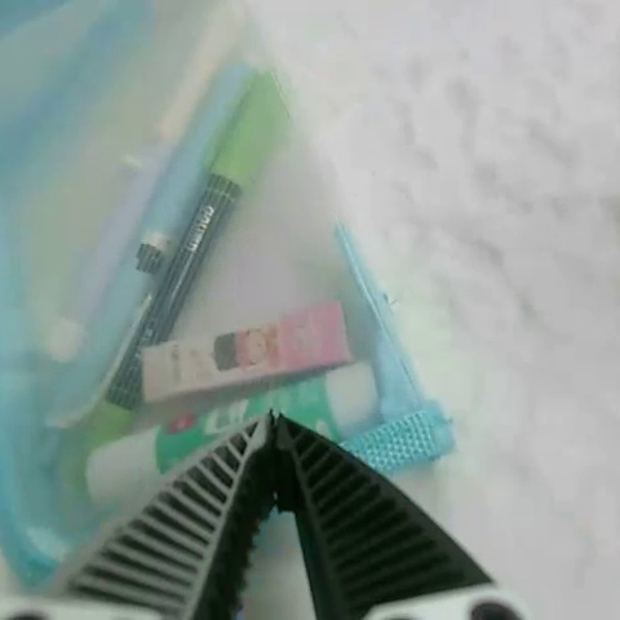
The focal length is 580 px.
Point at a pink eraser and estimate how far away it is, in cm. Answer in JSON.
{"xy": [308, 341], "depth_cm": 16.4}
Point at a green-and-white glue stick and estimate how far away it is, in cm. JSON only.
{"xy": [336, 403], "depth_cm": 14.6}
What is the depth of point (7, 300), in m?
0.216
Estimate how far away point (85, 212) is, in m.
0.220
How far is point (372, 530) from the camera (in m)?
0.093
